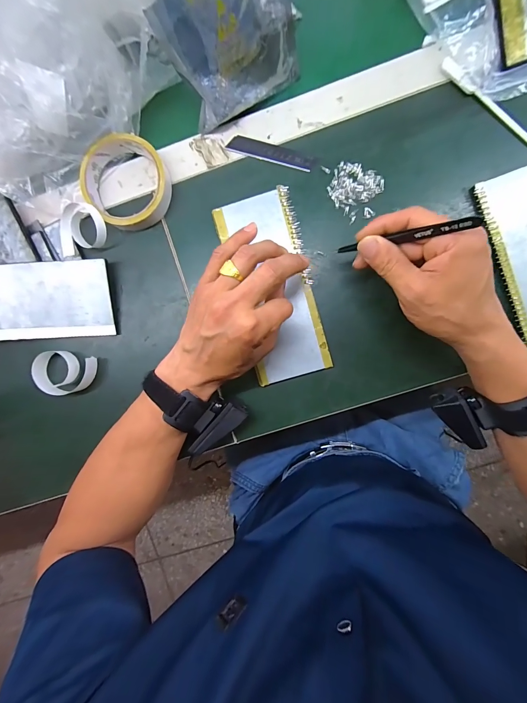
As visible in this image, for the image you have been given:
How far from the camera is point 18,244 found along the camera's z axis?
1.058 ft

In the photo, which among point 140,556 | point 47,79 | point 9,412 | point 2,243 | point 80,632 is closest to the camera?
point 80,632

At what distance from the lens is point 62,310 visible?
0.325 meters

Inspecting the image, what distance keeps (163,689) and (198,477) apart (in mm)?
961

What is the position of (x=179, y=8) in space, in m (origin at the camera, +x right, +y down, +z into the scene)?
(-0.067, -0.273, 0.237)

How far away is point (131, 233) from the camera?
1.087ft

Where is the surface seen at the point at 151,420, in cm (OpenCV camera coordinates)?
(-10.8, 6.6, 27.9)

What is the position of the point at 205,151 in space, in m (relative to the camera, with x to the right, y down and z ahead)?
(-0.064, -0.219, 0.324)

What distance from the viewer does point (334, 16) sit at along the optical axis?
12.51 inches

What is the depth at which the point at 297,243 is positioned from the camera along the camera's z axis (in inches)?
12.42

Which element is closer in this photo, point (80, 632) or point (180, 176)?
point (80, 632)

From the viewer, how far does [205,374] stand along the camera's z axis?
0.266m

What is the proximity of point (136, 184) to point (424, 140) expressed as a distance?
1.035 ft

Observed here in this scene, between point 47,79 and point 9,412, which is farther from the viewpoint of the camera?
point 9,412

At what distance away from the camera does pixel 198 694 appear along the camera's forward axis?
175 mm

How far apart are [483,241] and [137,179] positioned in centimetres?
34.2

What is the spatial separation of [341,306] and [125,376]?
0.865ft

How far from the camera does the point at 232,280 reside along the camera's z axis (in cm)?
24.2

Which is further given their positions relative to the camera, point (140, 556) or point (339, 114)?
point (140, 556)

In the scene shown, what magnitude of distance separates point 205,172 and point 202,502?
3.629 ft

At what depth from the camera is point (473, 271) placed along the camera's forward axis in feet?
0.725

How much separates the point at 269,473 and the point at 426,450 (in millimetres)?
241

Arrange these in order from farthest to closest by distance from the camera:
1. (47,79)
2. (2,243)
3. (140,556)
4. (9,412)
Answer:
(140,556)
(9,412)
(2,243)
(47,79)
